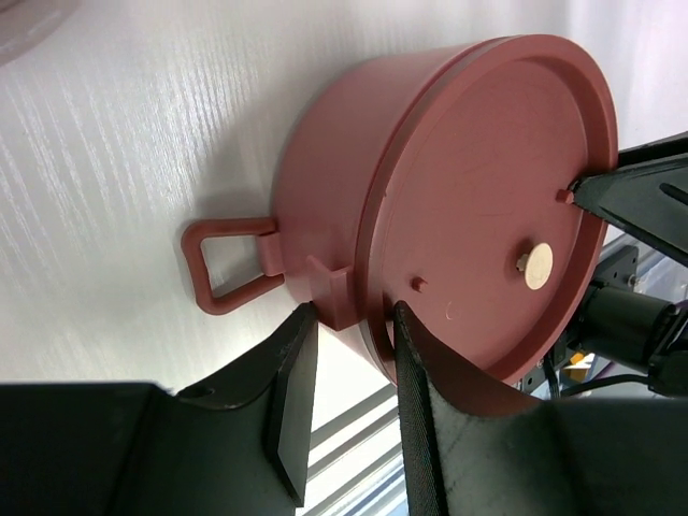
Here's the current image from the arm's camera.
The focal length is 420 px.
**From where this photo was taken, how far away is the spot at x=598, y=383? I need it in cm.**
37.6 centimeters.

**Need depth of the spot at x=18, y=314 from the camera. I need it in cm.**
Maybe 13.3 centimeters.

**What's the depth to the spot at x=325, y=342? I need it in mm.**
It's about 104 millimeters away.

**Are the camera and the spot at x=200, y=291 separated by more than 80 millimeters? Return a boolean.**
True

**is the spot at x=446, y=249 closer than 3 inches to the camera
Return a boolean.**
False

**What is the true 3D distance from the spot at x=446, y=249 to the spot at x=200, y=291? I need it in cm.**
Roughly 9.5 centimeters.

